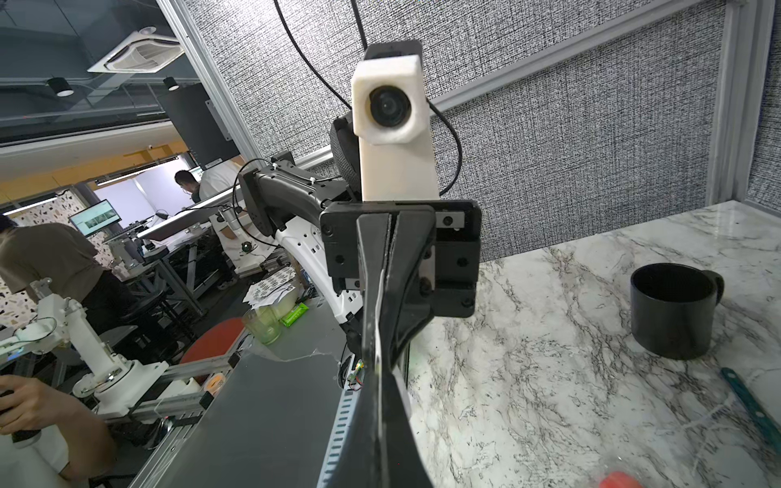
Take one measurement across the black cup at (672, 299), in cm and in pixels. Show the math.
Physical span ~ 12.8 cm
Opposite edges: (660, 355), (681, 264)
Apparent span = sqrt((681 - 660)**2 + (355 - 264)**2) = 93 px
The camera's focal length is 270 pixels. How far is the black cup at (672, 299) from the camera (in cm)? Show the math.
Depth = focal length * physical span / apparent span = 270 * 12.8 / 93 = 37.2 cm
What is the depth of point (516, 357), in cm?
48.4
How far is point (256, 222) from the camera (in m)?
0.46
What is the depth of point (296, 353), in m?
0.73
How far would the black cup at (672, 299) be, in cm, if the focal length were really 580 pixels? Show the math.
Depth = focal length * physical span / apparent span = 580 * 12.8 / 93 = 79.8 cm
